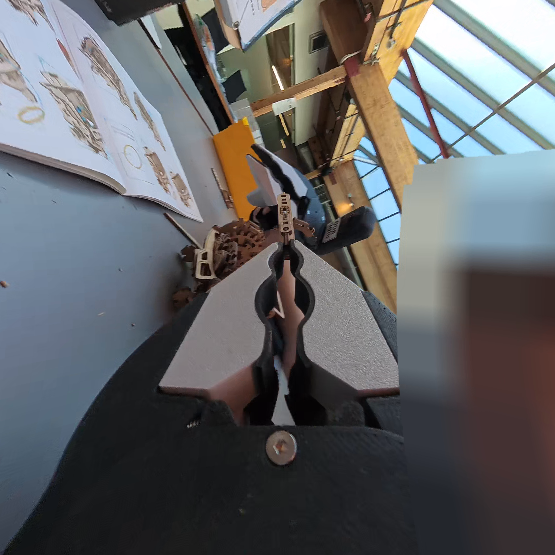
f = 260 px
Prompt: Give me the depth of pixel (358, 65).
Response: The depth of pixel (358, 65) is 431cm.

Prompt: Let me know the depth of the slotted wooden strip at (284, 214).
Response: The estimated depth of the slotted wooden strip at (284, 214) from the camera is 17cm.

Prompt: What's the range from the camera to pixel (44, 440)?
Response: The z-distance from the camera to pixel (44, 440) is 9cm.

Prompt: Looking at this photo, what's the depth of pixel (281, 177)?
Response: From the viewpoint of this photo, pixel (281, 177) is 33cm away.

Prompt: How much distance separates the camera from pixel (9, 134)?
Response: Looking through the camera, pixel (9, 134) is about 10cm away.

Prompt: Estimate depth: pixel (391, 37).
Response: From the lens, pixel (391, 37) is about 383cm away.

